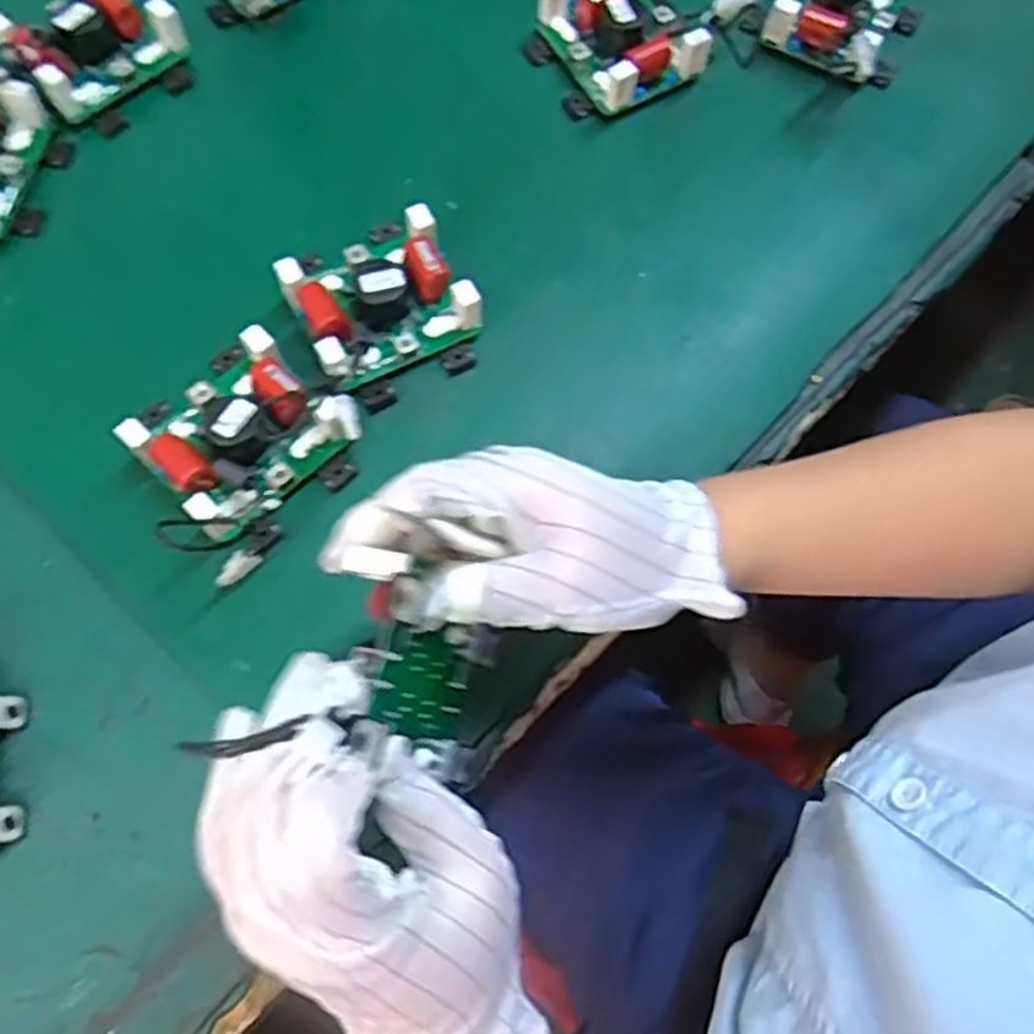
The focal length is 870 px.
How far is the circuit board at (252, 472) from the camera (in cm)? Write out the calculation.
Edge pixels: (182, 550), (347, 394)
True span ≈ 11.1 cm
Span in pixels = √((347 - 182)² + (550 - 394)²) = 227 px
Distance from the camera = focal length · true span / span in pixels = 870 · 11.1 / 227 = 42.5 cm
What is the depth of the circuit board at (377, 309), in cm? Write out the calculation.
Edge pixels: (314, 356), (477, 286)
True span ≈ 9.4 cm
Span in pixels = √((477 - 314)² + (356 - 286)²) = 177 px
Distance from the camera = focal length · true span / span in pixels = 870 · 9.4 / 177 = 46.2 cm
